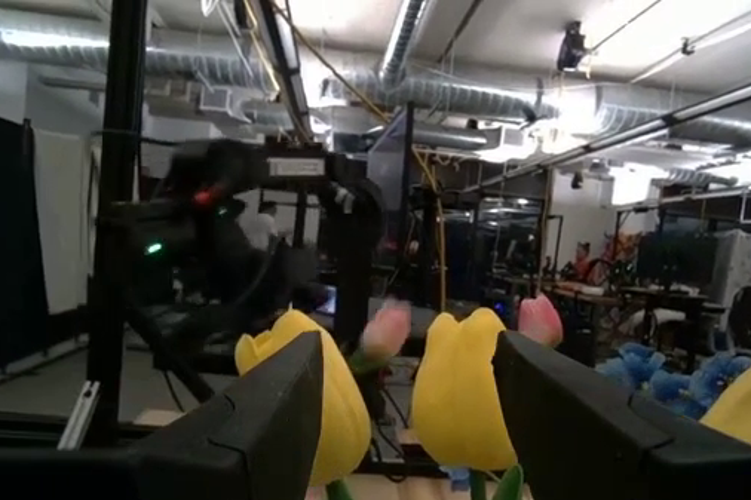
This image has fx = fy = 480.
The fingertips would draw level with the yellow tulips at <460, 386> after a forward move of 0.02 meters.
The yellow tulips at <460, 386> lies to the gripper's right.
